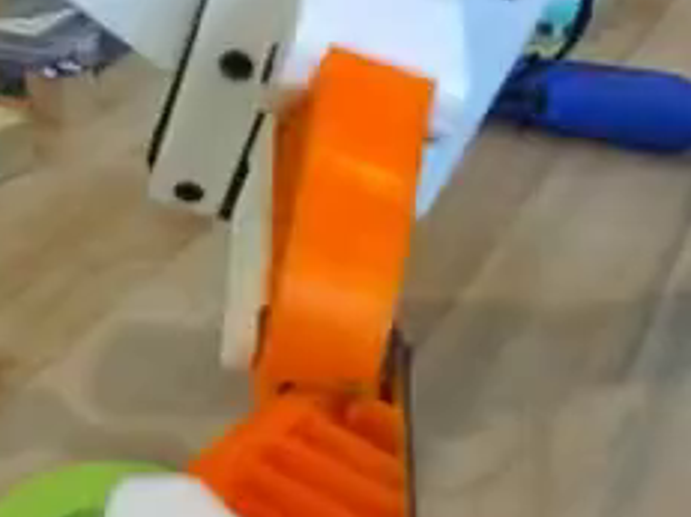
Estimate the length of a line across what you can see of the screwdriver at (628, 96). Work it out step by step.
True span ≈ 4.3 cm
Endpoints: (621, 144), (632, 70)
Span in the image = √((632 - 621)² + (144 - 70)²) = 75 px
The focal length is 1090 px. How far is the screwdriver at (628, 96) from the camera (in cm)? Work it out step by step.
Depth = focal length × true span / span in the image = 1090 × 4.3 / 75 = 62.5 cm
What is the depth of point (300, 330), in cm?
16.2
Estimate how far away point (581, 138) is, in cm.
67.6
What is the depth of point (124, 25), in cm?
26.7
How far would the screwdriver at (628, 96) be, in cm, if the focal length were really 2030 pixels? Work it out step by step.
Depth = focal length × true span / span in the image = 2030 × 4.3 / 75 = 116.4 cm
